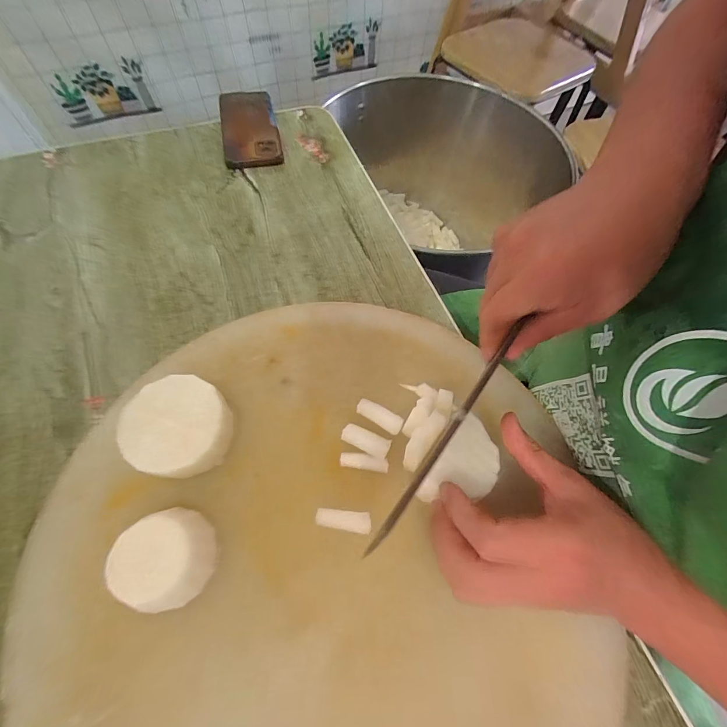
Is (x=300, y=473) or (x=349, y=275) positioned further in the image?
(x=349, y=275)

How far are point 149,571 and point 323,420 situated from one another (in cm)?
14.7

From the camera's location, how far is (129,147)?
0.472m

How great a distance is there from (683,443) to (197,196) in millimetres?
524

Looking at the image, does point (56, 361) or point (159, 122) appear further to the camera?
point (159, 122)

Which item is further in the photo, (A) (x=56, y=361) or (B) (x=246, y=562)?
(A) (x=56, y=361)

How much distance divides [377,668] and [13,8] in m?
1.197

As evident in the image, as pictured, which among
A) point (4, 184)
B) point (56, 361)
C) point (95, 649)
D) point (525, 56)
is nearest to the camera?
point (95, 649)

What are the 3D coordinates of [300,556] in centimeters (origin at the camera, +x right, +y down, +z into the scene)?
(-4.5, 13.8, 24.7)

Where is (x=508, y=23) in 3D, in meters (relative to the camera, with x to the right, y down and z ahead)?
(0.350, -0.821, 0.834)

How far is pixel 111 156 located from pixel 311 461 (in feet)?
1.634

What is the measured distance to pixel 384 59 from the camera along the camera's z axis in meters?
1.032

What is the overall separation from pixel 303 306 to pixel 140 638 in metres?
0.273

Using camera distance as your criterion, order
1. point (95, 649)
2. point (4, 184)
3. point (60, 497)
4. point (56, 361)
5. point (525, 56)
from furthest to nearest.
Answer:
point (525, 56) → point (4, 184) → point (56, 361) → point (60, 497) → point (95, 649)

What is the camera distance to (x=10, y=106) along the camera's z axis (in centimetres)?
73.5

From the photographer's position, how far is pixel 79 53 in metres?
0.748

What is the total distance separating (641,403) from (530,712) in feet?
0.682

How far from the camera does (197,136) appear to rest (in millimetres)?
494

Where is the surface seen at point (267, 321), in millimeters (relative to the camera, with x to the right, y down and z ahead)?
(-91, -40, 329)

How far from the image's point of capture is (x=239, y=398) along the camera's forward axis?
0.295 meters

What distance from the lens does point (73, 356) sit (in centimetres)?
32.9

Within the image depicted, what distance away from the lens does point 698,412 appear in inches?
7.45

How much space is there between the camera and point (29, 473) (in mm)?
284
